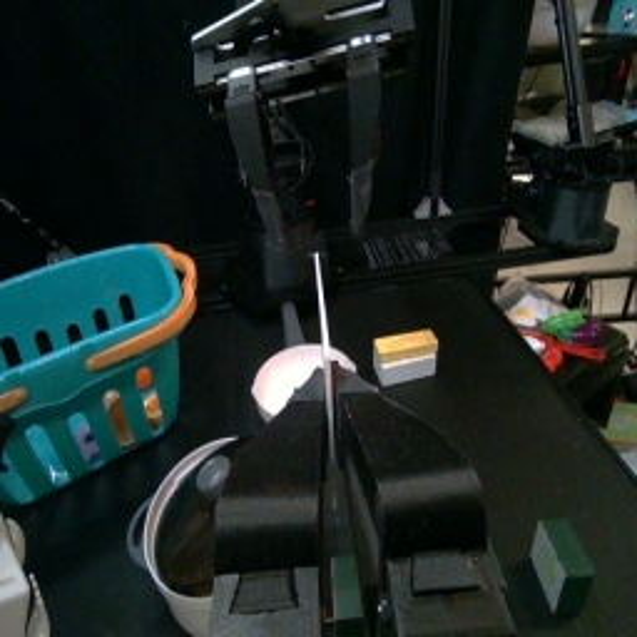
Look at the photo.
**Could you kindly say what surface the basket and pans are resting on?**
A black tabletop

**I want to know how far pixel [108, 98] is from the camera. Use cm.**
65.8

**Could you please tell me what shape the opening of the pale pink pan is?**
The opening of the pale pink pan is round.

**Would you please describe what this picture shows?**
A black gripper holds a thin, pale object above a dark table with a teal basket, a pot, a small pink pan and a few small blocks, with robotic equipment behind them.

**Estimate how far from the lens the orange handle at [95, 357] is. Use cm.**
32.6

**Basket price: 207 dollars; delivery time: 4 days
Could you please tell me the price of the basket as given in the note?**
207 dollars

